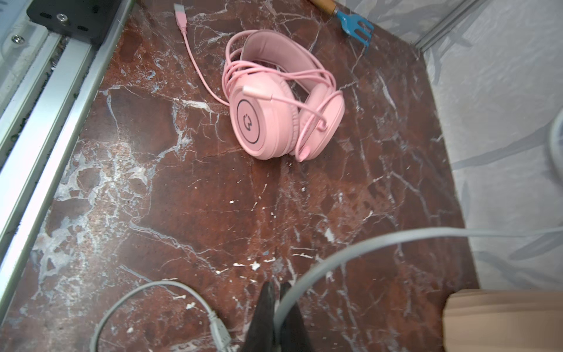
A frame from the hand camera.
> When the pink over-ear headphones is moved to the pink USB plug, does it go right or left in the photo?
Left
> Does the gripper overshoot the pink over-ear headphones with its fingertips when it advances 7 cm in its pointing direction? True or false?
False
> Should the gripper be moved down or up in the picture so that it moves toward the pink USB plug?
Up
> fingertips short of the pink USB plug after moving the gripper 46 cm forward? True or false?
False
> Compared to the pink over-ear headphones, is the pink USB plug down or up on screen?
Up
